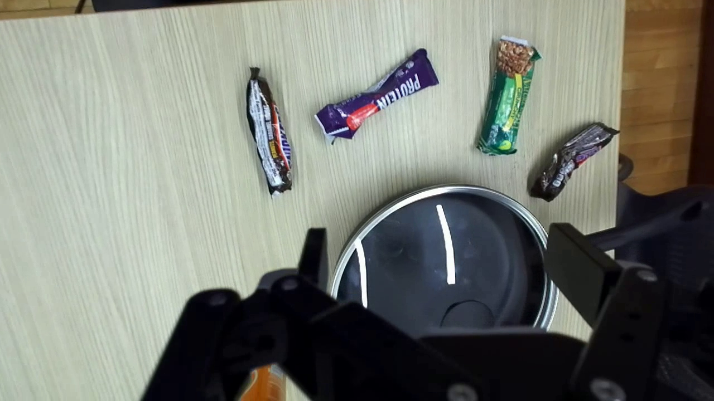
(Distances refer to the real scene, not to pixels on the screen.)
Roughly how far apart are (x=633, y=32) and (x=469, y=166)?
1.176 metres

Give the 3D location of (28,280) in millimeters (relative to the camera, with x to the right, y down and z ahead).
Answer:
(-365, 93, 447)

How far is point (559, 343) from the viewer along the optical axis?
9.0 cm

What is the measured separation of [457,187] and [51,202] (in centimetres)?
43.6

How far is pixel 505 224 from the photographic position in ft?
1.699

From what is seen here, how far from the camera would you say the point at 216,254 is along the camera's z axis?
47.6 cm

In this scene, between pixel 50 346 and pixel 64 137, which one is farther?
pixel 50 346

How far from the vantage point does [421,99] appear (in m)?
0.478

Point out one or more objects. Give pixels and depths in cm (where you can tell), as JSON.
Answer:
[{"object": "purple Protein bar", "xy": [379, 95], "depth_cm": 43.6}, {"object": "glass lid", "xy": [413, 251]}, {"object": "dark brown bar", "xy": [575, 161], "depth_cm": 51.7}, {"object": "green granola bar", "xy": [508, 97], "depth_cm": 47.0}, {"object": "Snickers", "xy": [270, 136], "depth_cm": 44.0}]

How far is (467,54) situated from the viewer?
0.475 metres

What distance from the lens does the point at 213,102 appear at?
17.31 inches

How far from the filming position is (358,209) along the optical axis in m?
0.495

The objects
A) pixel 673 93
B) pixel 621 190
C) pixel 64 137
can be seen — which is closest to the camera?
pixel 64 137

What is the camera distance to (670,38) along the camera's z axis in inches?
52.04

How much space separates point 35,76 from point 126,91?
0.083 m

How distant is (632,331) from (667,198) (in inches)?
34.59

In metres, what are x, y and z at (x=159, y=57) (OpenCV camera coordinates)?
(-0.208, -0.144, 0.421)

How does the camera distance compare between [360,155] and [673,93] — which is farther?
[673,93]
